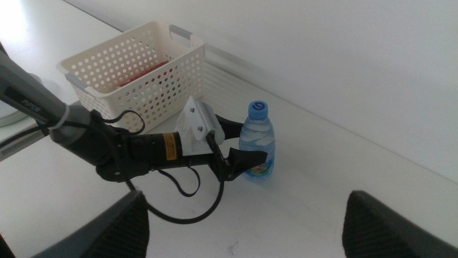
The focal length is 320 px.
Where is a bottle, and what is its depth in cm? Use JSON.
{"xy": [257, 144], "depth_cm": 52.3}
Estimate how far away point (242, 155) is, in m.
0.50
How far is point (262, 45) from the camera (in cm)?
72.6
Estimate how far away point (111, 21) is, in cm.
115.1
